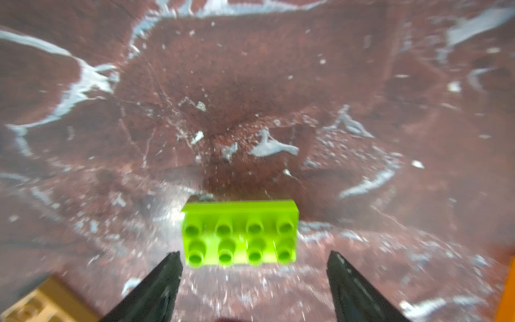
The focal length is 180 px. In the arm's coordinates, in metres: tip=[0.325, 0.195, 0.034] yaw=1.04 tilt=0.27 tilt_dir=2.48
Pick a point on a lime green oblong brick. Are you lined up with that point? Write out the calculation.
Lime green oblong brick: at (239, 232)
Spot straight below the gripper: (254, 259)
Gap right in the picture ≈ -0.008 m
Gap up in the picture ≈ 0.014 m
Picture right, in the arm's axes = (cos(yaw), sin(yaw)) = (cos(1.04), sin(1.04)) = (0.506, 0.862)
Picture up, in the arm's axes = (-sin(yaw), cos(yaw)) = (-0.862, 0.506)
Move = gap right × picture right + gap up × picture up = -0.008 × (0.506, 0.862) + 0.014 × (-0.862, 0.506) = (-0.016, 0.000) m
New position = tip + move = (0.325, 0.195) + (-0.016, 0.000) = (0.309, 0.195) m
Length of the move = √((-0.016)² + 0.000²) = 0.016 m
Lined up (within 0.02 m)? 0.016 < 0.02, so yes
